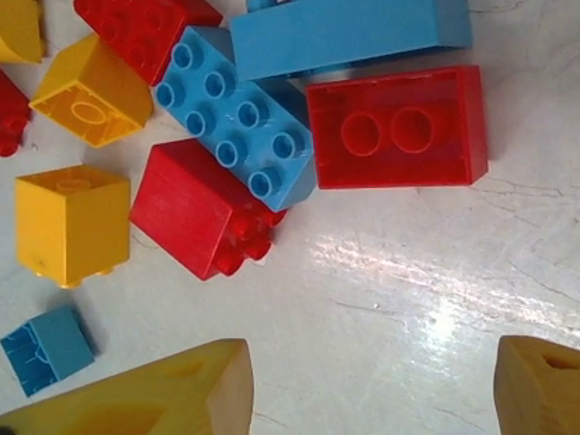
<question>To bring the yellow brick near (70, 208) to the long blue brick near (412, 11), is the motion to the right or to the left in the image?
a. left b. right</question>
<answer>b</answer>
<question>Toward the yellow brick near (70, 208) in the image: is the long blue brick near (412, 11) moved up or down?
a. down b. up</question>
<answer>a</answer>
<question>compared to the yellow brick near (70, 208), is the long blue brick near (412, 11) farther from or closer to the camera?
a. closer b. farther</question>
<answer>a</answer>
